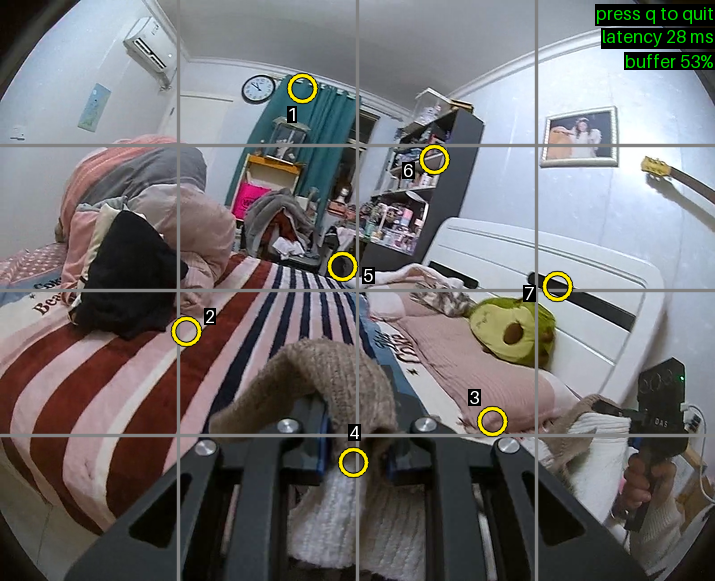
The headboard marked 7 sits 82.7 centimeters from the camera.
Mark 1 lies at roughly 242.8 centimeters from the camera.
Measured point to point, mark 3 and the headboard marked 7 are 65.0 centimeters apart.
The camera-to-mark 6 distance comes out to 178.5 centimeters.
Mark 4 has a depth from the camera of 7.6 centimeters.
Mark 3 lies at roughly 50.6 centimeters from the camera.
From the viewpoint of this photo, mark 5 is 270.7 centimeters away.
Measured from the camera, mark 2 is 53.9 centimeters away.
